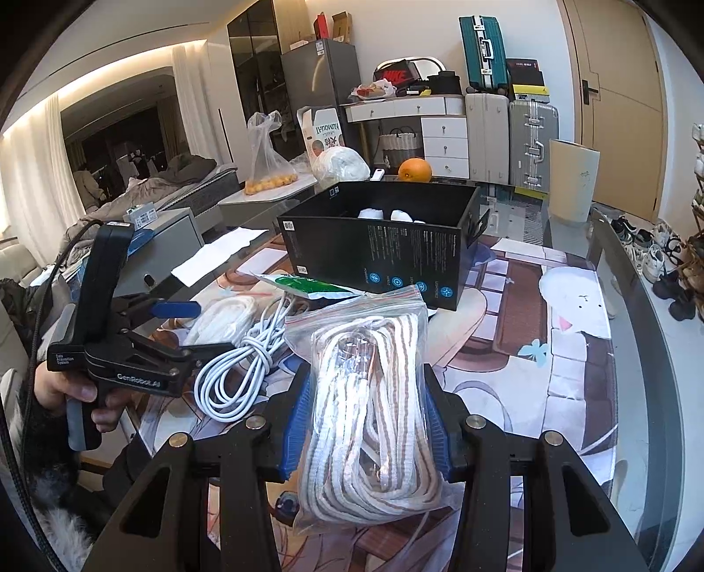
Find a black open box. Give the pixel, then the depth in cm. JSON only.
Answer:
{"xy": [378, 260], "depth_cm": 22.2}

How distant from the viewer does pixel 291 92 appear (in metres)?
1.85

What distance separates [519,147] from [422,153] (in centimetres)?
78.4

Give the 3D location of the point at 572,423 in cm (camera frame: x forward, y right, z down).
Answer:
(12.1, 13.1, 7.5)

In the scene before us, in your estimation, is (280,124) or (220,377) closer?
(220,377)

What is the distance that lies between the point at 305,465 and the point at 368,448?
0.03m

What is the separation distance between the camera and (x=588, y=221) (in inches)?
13.00

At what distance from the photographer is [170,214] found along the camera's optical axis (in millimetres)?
642

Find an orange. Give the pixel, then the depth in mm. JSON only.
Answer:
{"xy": [415, 169], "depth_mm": 468}

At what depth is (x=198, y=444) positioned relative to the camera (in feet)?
0.22

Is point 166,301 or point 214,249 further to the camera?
point 214,249

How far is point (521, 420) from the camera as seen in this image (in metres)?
0.13

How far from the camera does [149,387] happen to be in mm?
135

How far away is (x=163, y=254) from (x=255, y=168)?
690mm

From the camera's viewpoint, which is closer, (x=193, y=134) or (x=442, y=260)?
(x=442, y=260)

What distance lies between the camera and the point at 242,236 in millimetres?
440

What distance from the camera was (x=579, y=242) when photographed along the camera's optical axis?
280mm

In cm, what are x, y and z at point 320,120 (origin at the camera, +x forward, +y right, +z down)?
(105.0, -21.1, -87.5)

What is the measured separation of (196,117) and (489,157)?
11.001 ft
